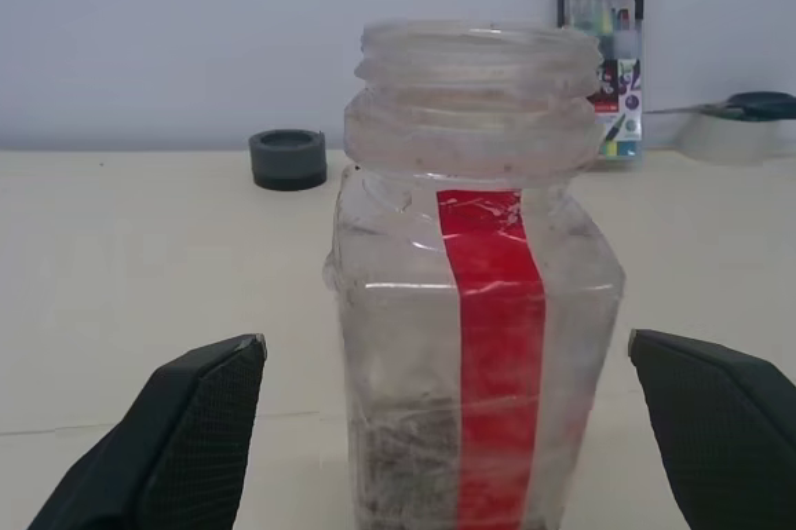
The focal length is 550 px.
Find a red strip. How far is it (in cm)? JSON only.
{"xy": [500, 289], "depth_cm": 8.4}
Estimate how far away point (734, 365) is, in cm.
7.6
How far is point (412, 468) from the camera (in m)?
0.099
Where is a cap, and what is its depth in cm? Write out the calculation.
Pixel: (287, 156)
Endpoints: (251, 160), (325, 160)
Apparent size = 325 - 251 = 74 px
Real size: about 6.1 cm
Depth = focal length * real size / apparent size = 550 * 6.1 / 74 = 45.3 cm
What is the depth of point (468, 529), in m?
0.104
